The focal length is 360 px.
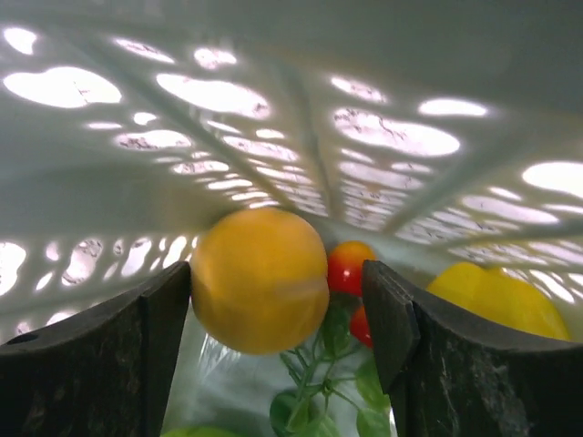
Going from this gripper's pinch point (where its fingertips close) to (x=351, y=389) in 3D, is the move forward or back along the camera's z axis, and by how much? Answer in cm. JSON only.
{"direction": "forward", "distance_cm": 2.4}

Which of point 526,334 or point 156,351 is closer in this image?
point 526,334

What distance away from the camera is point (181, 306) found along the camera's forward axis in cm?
13.3

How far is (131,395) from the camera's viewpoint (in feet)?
0.296

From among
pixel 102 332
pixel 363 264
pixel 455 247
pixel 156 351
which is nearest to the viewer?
pixel 102 332

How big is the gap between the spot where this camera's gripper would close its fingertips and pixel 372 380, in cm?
7.4

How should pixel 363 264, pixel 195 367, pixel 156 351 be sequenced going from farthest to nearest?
pixel 195 367 → pixel 363 264 → pixel 156 351

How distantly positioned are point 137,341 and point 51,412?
0.031 m

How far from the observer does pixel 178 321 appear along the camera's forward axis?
129mm

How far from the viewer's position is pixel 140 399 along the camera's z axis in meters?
0.095

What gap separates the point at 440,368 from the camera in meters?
0.074

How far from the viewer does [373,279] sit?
0.127 metres

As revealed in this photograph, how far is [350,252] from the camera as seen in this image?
0.153 meters

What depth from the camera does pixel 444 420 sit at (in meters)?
0.075

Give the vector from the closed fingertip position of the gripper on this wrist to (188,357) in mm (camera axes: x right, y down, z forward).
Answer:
(-51, 57, 48)

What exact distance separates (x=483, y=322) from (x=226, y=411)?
0.158 m

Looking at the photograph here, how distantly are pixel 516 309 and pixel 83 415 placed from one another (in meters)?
0.136

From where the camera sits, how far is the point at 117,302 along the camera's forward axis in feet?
0.315

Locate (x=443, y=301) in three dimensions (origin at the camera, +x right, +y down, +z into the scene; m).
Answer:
(0.040, 0.022, 0.095)

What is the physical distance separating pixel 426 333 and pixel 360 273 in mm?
67

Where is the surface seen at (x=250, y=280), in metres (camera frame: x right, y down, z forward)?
(-0.015, 0.021, 0.122)

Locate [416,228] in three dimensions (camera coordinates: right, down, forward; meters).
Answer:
(0.060, 0.004, 0.174)

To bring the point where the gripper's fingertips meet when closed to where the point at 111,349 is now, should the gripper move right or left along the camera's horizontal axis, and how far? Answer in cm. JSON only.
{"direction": "left", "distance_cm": 3.4}

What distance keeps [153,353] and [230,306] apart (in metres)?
0.028

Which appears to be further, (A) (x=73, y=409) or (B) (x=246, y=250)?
(B) (x=246, y=250)

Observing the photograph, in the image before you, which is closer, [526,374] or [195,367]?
[526,374]

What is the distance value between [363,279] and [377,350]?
1.17 inches
